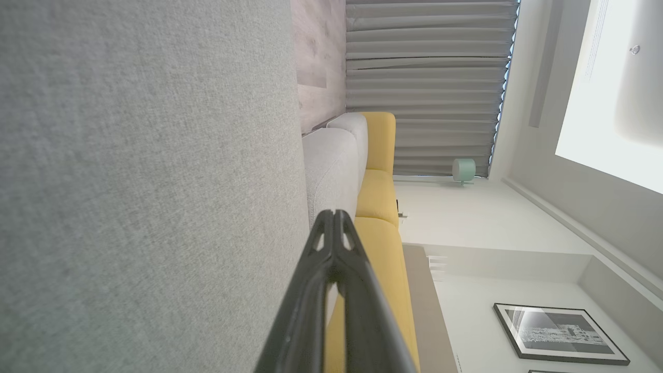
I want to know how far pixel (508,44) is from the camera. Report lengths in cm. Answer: 293.3 centimeters
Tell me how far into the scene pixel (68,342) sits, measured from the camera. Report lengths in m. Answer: 0.090 meters
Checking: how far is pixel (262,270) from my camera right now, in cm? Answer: 23.6 centimeters
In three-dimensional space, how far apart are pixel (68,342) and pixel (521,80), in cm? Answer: 405.9 centimeters
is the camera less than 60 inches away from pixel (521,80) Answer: No
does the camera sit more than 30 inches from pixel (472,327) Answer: Yes
